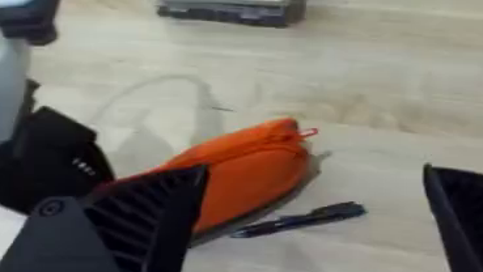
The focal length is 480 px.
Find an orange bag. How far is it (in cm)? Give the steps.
Location: (255, 158)
Endpoints: (227, 134), (258, 208)
Apparent size = sqrt((258 - 227)^2 + (208 - 134)^2) = 80 px
Real size: about 8.2 cm
Distance from the camera = focal length * real size / apparent size = 480 * 8.2 / 80 = 49.2 cm
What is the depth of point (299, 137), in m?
0.49
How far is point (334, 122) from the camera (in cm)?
56.8
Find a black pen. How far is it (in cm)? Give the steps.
Location: (342, 211)
Endpoints: (233, 233), (362, 207)
Apparent size = sqrt((362 - 233)^2 + (233 - 207)^2) = 132 px
Real size: about 14.0 cm
Distance from the camera = focal length * real size / apparent size = 480 * 14.0 / 132 = 50.9 cm
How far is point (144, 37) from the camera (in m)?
0.67
